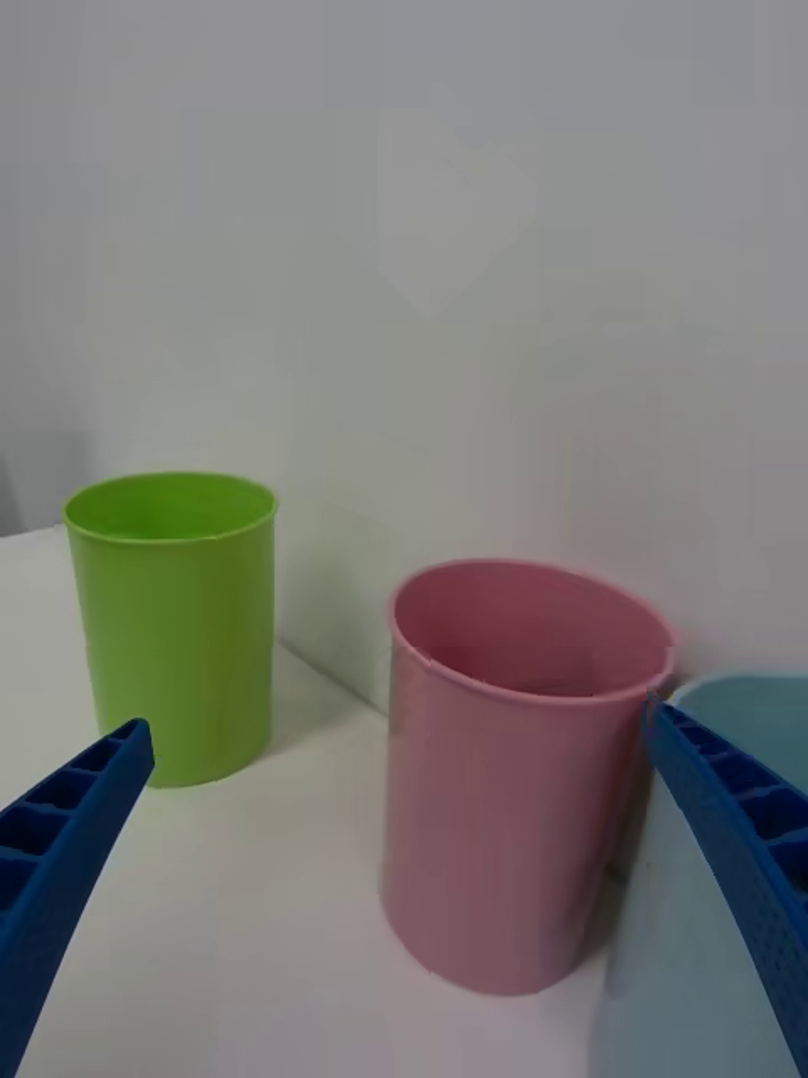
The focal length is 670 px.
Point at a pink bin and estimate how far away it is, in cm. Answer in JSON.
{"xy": [507, 792], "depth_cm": 34.1}
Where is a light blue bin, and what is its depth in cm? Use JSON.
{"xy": [682, 977], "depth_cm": 28.4}
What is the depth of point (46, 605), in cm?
80.4
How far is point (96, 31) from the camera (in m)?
0.740
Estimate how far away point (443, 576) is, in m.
0.446
